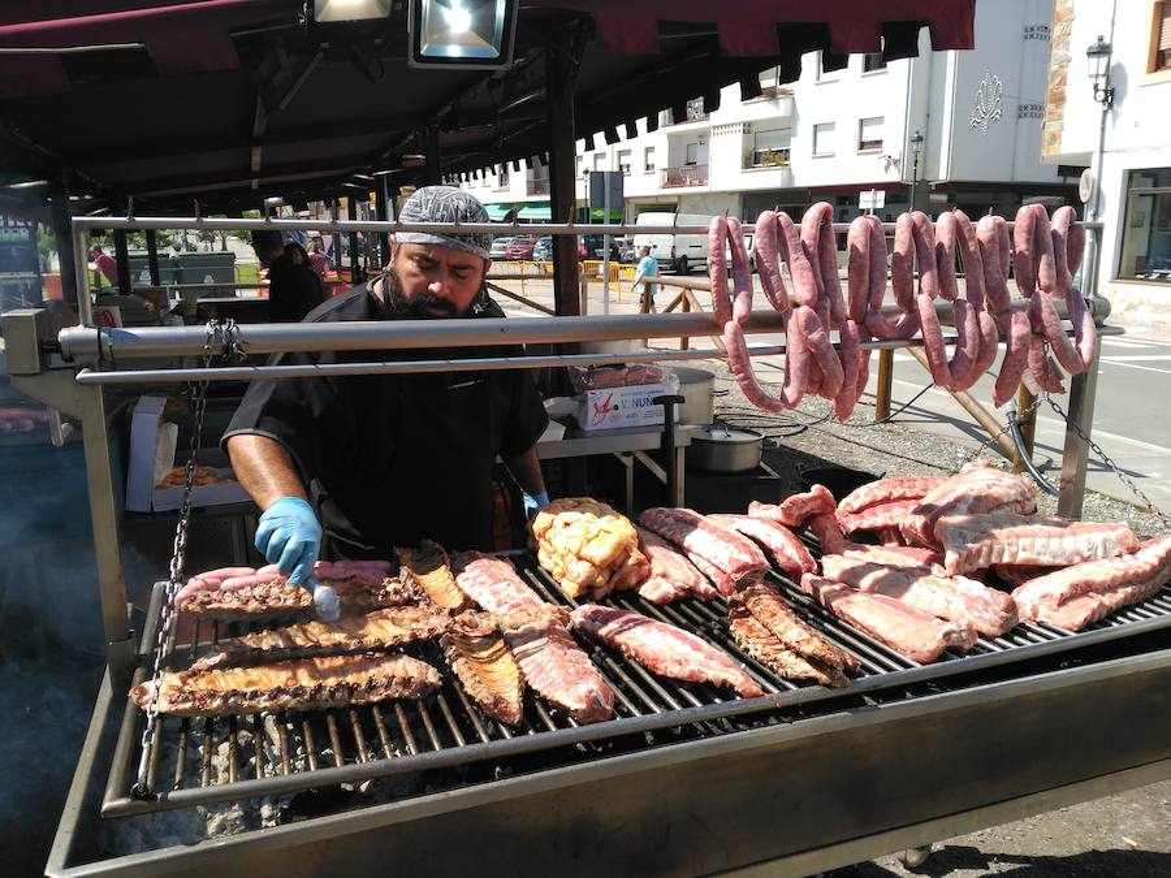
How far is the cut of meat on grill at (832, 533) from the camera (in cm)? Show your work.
Edges: (816, 513), (840, 553)
Actual size ~ 15.7 cm
Apparent size = sqrt((840 - 816)**2 + (553 - 513)**2) = 47 px
Focal length ~ 840 px
Depth = focal length * actual size / apparent size = 840 * 15.7 / 47 = 280.6 cm
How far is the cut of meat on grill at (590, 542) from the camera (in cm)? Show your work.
Edges: (536, 554), (645, 555)
Actual size ~ 31.5 cm
Apparent size = sqrt((645 - 536)**2 + (555 - 554)**2) = 109 px
Depth = focal length * actual size / apparent size = 840 * 31.5 / 109 = 242.8 cm
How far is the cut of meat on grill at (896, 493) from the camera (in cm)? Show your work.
Edges: (839, 501), (947, 478)
Actual size ~ 39.8 cm
Apparent size = sqrt((947 - 839)**2 + (501 - 478)**2) = 110 px
Depth = focal length * actual size / apparent size = 840 * 39.8 / 110 = 303.9 cm
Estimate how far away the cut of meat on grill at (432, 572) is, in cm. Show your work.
Edges: (404, 548), (459, 611)
Actual size ~ 23.5 cm
Apparent size = sqrt((459 - 404)**2 + (611 - 548)**2) = 84 px
Depth = focal length * actual size / apparent size = 840 * 23.5 / 84 = 235.0 cm
